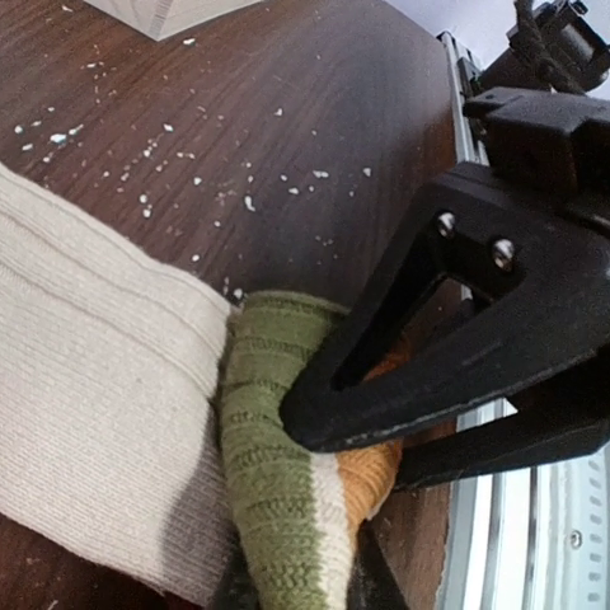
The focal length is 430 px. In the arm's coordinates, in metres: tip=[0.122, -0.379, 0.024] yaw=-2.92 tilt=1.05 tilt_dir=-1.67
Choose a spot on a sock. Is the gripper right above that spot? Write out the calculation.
Sock: pixel (54, 355)
Going straight down, the gripper lands at: (277, 535)
Error right in the picture: about -0.065 m
Error up in the picture: about 0.033 m
Picture right, in the arm's axes = (cos(yaw), sin(yaw)) = (cos(-2.92), sin(-2.92)) = (-0.976, -0.220)
Picture up, in the arm's axes = (-sin(yaw), cos(yaw)) = (0.220, -0.976)
Move = error right * picture right + error up * picture up = -0.065 * (-0.976, -0.220) + 0.033 * (0.220, -0.976) = (0.071, -0.018) m
Goal = tip + move = (0.122, -0.379) + (0.071, -0.018) = (0.193, -0.397) m
Distance to move = sqrt(0.071^2 + (-0.018)^2) = 0.073 m
Lined up (within 0.02 m)? 0.073 >= 0.02, so no
